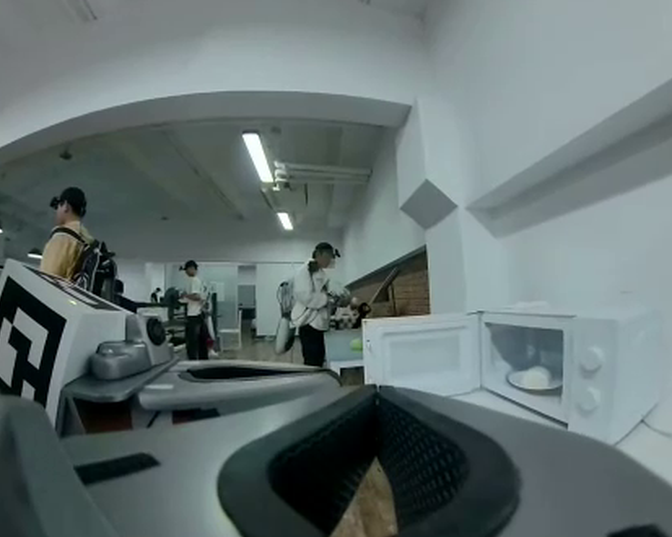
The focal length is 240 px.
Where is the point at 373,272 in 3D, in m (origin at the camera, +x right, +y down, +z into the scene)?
(0.483, 0.053, 3.180)

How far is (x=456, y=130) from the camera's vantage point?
1.06 m

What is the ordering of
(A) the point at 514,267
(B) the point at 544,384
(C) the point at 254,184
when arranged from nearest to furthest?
(B) the point at 544,384 < (A) the point at 514,267 < (C) the point at 254,184

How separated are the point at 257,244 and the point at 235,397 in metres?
5.78

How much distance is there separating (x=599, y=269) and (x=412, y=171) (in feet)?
3.23

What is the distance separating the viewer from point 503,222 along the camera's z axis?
3.118ft

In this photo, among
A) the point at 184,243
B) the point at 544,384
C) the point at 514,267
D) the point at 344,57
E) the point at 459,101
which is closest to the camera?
the point at 544,384

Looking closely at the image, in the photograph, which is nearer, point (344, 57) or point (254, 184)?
point (344, 57)

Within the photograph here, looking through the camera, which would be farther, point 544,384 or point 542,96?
point 542,96

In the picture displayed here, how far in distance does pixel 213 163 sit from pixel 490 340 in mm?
4567

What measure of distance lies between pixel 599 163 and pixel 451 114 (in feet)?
2.73

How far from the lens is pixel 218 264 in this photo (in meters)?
5.50

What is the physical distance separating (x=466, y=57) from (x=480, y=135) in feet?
1.61

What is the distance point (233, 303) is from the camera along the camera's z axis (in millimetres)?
5412

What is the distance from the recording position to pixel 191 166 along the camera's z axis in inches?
153.49

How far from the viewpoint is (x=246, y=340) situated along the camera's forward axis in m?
5.41

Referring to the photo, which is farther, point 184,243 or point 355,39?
point 184,243

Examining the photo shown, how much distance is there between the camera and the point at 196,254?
5474 millimetres

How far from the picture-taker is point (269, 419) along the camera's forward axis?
78mm

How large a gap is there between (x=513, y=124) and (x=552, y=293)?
2.130ft

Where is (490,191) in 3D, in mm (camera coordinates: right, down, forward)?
(608, -317, 834)

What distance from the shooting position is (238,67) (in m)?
1.15

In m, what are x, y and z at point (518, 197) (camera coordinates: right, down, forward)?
(0.767, -0.311, 0.848)
